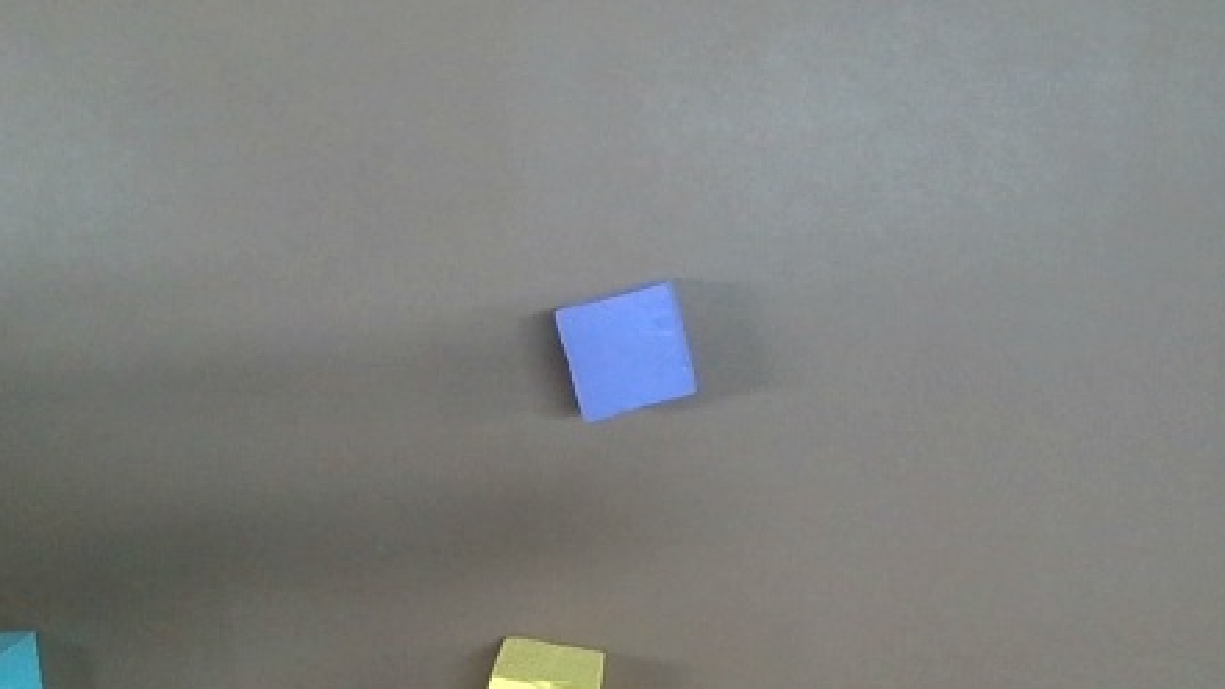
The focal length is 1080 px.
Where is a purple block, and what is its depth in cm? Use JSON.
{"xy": [623, 343], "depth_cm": 54.3}
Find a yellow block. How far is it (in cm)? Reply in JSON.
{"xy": [545, 687], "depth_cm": 56.8}
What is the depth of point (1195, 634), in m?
0.627
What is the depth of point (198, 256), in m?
0.593
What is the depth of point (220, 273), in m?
0.595
